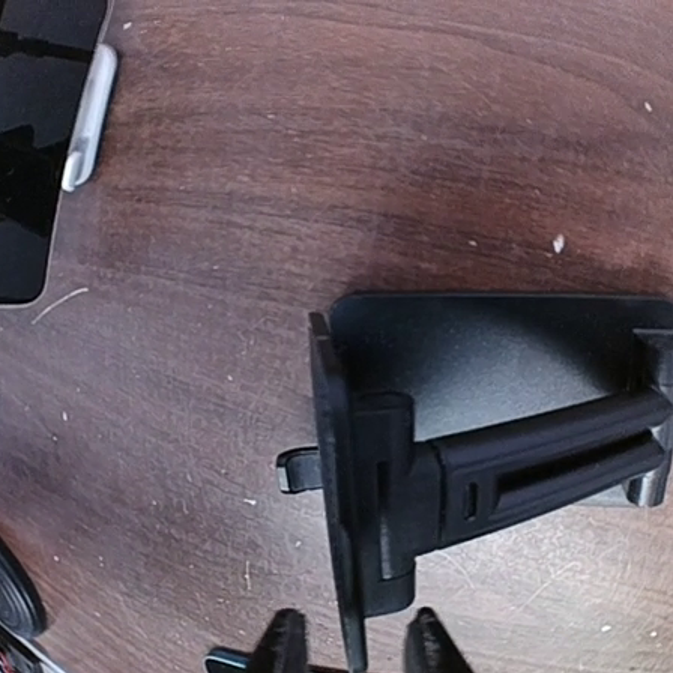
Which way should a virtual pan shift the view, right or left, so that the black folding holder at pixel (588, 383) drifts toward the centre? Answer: right
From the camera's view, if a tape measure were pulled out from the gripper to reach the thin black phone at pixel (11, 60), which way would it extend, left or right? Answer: left
